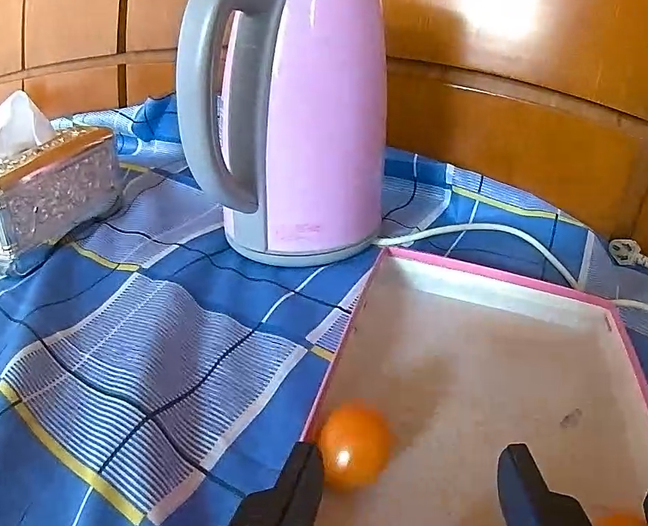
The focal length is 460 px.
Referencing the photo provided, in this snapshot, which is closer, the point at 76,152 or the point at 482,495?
the point at 482,495

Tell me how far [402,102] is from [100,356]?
413 mm

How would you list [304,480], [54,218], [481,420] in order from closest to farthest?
[304,480] < [481,420] < [54,218]

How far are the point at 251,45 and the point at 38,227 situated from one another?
266mm

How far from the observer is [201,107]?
0.891 feet

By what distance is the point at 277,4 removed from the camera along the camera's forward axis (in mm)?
280

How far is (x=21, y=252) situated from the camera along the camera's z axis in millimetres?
373

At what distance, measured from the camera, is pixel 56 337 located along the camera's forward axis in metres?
0.291

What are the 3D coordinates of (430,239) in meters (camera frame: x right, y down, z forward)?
(0.100, -0.024, 0.427)

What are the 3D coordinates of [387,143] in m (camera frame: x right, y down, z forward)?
(0.073, -0.145, 0.537)

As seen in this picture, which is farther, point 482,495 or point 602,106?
point 602,106

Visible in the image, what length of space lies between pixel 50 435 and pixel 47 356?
0.242ft

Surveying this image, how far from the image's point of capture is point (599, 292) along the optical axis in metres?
0.371

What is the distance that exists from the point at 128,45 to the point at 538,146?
2.103 feet

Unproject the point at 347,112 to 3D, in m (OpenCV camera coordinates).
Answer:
(0.015, -0.114, 0.332)

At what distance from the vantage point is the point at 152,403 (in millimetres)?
229

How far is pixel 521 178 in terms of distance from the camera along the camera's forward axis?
0.478 metres

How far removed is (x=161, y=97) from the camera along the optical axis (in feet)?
2.119

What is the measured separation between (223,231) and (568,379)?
32.1 cm

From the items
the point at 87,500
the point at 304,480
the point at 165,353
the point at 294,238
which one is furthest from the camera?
the point at 294,238

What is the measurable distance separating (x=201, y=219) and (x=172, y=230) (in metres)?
0.033

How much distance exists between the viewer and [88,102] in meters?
0.735

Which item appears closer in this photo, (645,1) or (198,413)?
(198,413)
